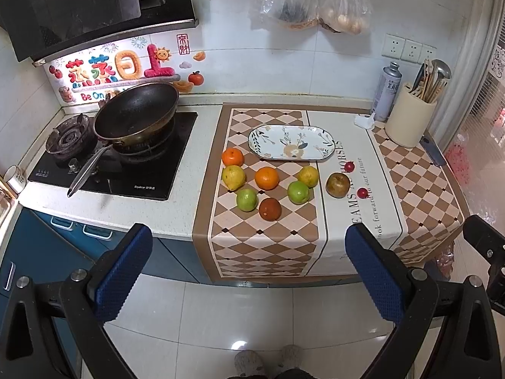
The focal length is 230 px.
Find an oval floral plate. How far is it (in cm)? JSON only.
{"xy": [281, 142], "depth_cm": 75.2}
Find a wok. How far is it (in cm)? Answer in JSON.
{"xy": [135, 114], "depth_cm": 77.8}
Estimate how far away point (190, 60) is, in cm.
80.2
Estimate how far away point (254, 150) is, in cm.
70.9
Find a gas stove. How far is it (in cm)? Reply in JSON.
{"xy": [143, 173], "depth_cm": 67.8}
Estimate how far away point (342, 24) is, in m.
0.57
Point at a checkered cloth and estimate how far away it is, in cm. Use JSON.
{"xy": [249, 245], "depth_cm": 54.5}
